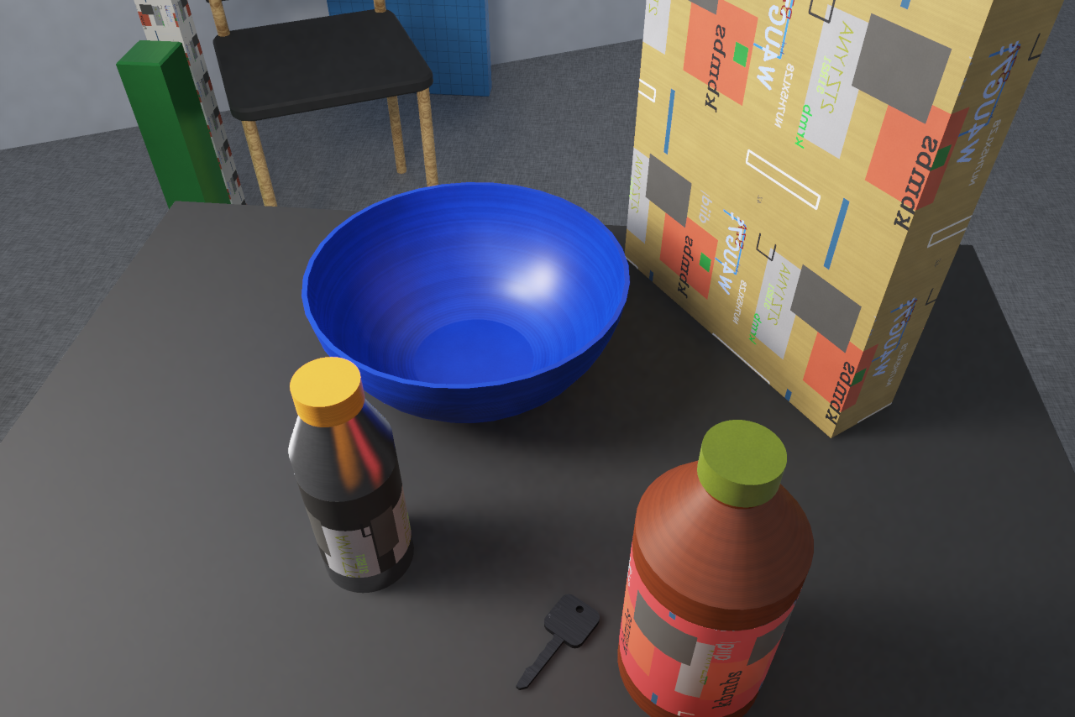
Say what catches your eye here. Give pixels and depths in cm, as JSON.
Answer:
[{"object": "key", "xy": [563, 631], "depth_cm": 42.0}]

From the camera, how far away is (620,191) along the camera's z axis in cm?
234.5

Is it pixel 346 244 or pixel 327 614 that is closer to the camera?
pixel 327 614

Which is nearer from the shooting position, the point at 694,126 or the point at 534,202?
the point at 694,126

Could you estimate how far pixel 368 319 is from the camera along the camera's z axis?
0.556 meters

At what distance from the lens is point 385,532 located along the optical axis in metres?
0.413

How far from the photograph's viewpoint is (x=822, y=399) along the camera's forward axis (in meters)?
0.506

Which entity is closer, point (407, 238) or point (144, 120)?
point (407, 238)

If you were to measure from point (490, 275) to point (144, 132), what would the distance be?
4.413 feet

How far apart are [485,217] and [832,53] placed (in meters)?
0.259

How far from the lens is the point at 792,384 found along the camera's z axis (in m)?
0.525

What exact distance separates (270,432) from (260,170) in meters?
1.471

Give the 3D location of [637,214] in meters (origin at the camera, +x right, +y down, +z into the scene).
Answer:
(0.071, -0.103, 0.604)

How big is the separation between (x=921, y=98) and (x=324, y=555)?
355mm

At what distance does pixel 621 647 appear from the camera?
394 mm

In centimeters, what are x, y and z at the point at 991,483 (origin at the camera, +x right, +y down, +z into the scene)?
(26.3, 7.2, 48.9)

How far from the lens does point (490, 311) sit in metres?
0.589

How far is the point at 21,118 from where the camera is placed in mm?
2480
